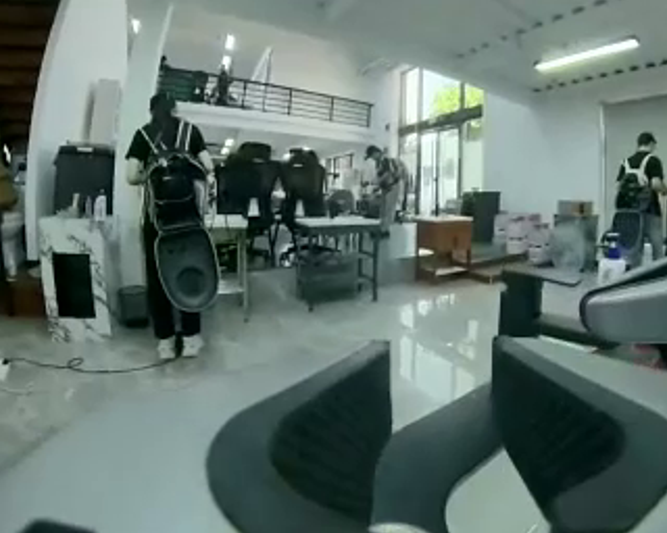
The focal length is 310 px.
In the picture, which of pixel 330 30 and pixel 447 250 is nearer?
pixel 330 30

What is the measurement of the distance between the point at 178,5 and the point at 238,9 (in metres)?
0.608

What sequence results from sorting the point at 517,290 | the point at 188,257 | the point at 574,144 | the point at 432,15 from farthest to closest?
the point at 574,144 > the point at 432,15 > the point at 188,257 > the point at 517,290

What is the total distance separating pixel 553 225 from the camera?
12.943 feet

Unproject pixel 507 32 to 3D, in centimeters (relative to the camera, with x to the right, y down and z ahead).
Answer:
(193.3, -279.0, 266.5)

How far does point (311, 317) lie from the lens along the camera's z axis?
10.010 feet

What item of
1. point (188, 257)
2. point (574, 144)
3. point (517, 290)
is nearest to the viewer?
point (517, 290)

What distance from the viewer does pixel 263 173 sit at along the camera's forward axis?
10.719ft

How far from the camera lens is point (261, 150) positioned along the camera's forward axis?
326.2 cm

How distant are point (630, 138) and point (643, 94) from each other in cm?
69.7

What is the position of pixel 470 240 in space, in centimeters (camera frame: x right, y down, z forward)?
(177.2, -29.8, 390.1)

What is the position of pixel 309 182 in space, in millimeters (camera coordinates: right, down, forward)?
(-282, -894, 3421)

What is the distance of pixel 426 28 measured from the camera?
2970mm

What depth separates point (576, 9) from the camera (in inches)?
72.93

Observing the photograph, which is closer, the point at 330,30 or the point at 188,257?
the point at 188,257

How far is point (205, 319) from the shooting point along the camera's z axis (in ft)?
9.747

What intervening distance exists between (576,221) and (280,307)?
13.074 ft

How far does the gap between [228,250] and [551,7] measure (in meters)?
4.485

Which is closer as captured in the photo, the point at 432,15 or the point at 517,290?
the point at 517,290

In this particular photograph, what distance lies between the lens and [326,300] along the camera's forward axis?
346.7 cm

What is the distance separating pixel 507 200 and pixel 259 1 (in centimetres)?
479.6

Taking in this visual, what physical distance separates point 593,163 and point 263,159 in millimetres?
4572

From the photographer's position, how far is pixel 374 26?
3.132m
